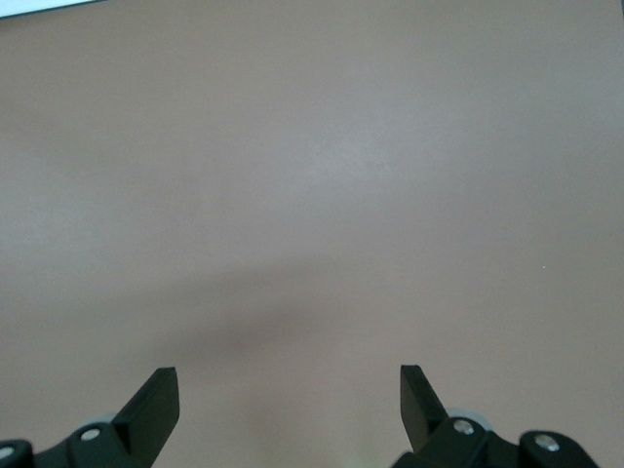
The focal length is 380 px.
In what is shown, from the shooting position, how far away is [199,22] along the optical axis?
0.62 meters

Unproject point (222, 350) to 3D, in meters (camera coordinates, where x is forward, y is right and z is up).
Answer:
(0.675, -0.164, -0.206)

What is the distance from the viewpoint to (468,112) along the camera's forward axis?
636mm

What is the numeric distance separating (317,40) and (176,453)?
777 millimetres

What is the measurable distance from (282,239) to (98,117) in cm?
37.4

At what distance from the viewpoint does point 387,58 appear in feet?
2.06

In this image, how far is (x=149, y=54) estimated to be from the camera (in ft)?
2.06

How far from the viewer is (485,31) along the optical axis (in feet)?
2.05

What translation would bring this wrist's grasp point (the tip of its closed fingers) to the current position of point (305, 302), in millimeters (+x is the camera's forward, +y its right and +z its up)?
(503, -5, -59)

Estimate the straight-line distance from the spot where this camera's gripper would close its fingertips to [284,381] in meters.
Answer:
0.56

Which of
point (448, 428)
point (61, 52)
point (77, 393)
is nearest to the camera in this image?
point (448, 428)

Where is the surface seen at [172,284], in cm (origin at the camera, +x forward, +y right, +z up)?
(66.3, -25.1, -8.6)

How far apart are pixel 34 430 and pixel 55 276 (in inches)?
11.50

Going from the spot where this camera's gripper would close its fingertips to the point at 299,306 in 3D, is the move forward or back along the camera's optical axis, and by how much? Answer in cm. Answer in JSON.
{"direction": "forward", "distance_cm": 50.4}

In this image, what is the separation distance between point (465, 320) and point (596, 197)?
0.31 metres

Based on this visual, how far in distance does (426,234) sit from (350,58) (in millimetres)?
326

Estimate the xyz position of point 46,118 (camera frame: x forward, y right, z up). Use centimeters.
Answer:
(63.5, -45.6, 19.9)

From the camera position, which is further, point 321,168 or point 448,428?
point 321,168

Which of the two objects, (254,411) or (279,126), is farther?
(254,411)

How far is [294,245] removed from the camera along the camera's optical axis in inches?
25.92

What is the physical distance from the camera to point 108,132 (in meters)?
0.64

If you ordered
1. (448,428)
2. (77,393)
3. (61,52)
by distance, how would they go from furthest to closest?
(77,393), (61,52), (448,428)

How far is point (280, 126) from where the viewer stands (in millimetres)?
640

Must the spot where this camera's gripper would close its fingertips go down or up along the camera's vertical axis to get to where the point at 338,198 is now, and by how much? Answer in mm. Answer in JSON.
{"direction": "up", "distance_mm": 124}

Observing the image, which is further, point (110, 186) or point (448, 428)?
point (110, 186)

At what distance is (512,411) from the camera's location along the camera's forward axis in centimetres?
68.3

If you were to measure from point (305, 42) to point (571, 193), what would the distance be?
0.53m
